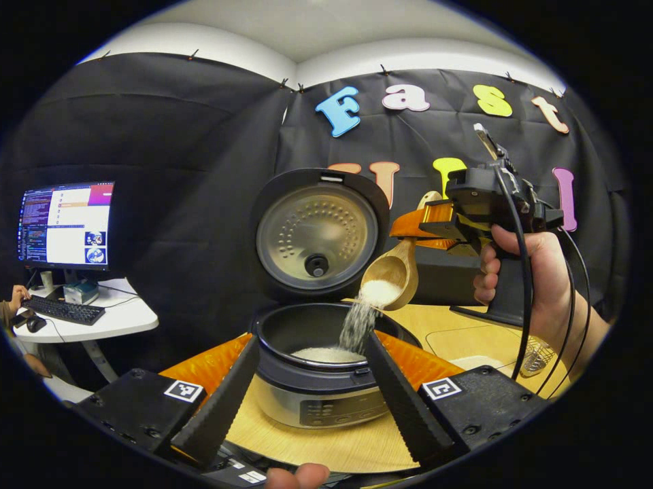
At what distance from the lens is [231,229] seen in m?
0.89

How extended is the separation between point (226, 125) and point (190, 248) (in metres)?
0.66

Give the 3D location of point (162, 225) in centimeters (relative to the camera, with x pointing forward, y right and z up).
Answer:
(66.3, -64.2, 8.6)

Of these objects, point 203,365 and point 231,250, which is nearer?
point 203,365

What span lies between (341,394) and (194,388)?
141mm

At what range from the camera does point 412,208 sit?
737 millimetres

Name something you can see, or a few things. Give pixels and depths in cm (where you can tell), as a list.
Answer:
- pale dish (475,362): 33.0 cm
- white desk (107,319)
- rice cooker (317,401)
- monitor (66,224)
- wooden spoon (391,272)
- inner pot (290,329)

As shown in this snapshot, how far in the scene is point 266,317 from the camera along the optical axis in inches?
11.15

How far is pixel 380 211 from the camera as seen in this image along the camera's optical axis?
1.026ft

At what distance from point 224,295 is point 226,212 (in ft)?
1.41

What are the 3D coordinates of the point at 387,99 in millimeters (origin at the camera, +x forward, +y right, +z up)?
(772, 299, 780)

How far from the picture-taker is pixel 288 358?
189 mm

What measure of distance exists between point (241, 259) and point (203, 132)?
0.69 m

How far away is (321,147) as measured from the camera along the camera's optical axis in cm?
94.0

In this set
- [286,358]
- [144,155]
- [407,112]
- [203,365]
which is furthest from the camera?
[407,112]

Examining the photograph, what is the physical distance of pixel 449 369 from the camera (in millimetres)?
77

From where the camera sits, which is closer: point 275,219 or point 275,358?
point 275,358

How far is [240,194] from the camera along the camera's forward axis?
2.960ft
